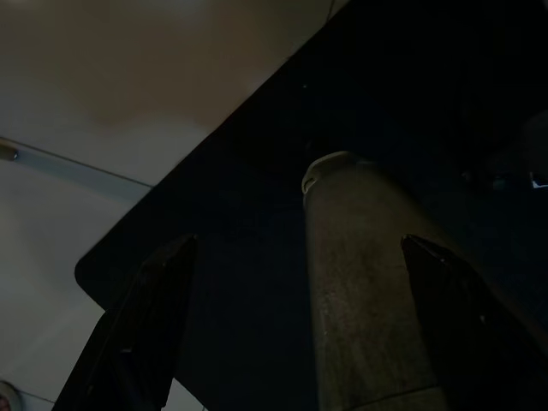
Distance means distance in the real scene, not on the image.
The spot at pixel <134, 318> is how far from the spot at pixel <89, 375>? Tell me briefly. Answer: Around 0.5 inches.
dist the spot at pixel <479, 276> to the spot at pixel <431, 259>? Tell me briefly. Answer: roughly 0.5 inches
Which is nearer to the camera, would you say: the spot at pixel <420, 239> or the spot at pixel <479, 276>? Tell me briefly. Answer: I'd say the spot at pixel <479, 276>.
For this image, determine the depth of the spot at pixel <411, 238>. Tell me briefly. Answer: The camera is 4.1 inches from the spot at pixel <411, 238>.
